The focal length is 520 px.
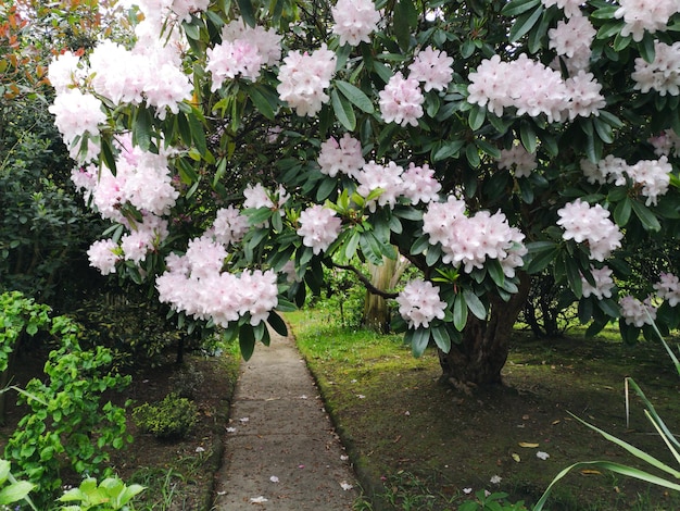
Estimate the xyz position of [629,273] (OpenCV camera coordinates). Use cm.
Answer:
(114, 7, 203)

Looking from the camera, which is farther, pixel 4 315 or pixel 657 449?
pixel 657 449

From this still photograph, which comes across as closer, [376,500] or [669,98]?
[669,98]

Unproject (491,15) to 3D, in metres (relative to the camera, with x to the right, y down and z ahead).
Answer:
(0.66, -1.04, 2.25)

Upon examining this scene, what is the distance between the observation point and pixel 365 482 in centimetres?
266

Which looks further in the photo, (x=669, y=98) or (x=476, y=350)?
(x=476, y=350)

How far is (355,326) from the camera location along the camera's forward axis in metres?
7.11

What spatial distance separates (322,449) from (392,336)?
3.41 m

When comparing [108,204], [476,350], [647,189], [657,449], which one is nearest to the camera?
[647,189]

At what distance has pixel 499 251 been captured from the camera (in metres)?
1.76

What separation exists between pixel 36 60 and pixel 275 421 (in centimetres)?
280

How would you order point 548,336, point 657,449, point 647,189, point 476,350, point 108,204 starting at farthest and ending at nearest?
point 548,336 > point 476,350 > point 657,449 > point 108,204 > point 647,189

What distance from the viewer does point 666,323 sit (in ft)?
7.84

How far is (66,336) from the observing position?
2.13 metres

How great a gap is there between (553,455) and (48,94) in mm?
3595

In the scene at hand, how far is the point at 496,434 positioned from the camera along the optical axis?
2953 millimetres

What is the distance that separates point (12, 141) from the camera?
3.19 metres

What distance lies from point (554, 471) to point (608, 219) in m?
1.35

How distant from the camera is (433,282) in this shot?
199cm

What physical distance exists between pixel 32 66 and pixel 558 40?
114 inches

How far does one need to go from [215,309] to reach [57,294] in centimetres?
236

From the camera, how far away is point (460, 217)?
176 centimetres

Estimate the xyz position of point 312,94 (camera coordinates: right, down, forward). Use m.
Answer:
(-0.09, -0.55, 1.76)
